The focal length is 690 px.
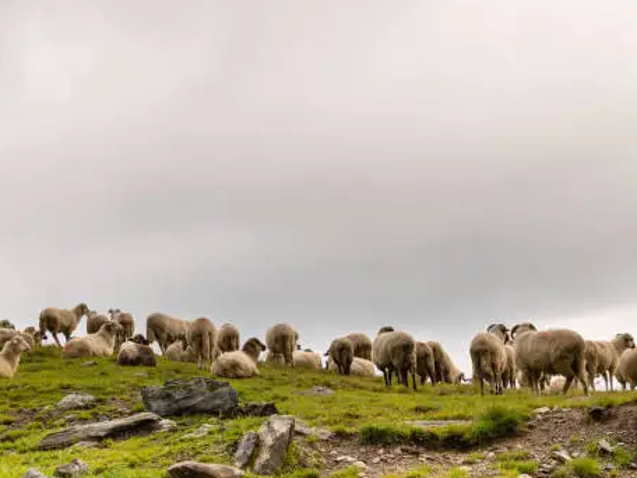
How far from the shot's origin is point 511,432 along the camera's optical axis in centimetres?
1805

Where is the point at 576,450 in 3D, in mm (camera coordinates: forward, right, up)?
(16322, 6194, -5092)

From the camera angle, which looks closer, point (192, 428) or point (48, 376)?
point (192, 428)

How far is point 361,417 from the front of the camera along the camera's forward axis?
21.4 m

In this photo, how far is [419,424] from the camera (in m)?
19.4

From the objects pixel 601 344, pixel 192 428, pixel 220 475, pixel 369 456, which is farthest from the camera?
pixel 601 344

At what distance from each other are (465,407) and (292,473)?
8845 millimetres

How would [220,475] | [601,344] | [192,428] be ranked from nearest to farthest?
[220,475] < [192,428] < [601,344]

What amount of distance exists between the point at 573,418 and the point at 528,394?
955 cm

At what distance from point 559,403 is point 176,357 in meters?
29.7

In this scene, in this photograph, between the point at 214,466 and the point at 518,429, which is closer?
the point at 214,466

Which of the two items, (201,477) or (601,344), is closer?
(201,477)

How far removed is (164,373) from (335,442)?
1802cm

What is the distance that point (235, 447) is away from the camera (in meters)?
17.0

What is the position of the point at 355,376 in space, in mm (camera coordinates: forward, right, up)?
(39644, 2137, -7914)

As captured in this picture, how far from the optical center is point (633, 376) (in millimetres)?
30104

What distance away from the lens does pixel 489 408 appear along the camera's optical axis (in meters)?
19.1

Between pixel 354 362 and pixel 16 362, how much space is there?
19137mm

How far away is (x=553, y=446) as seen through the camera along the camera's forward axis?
16.4 metres

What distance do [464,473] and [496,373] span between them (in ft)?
49.4

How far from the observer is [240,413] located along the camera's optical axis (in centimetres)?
2162

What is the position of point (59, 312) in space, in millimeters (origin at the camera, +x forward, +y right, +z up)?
(48244, -17678, -5037)

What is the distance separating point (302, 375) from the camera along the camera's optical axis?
123 feet
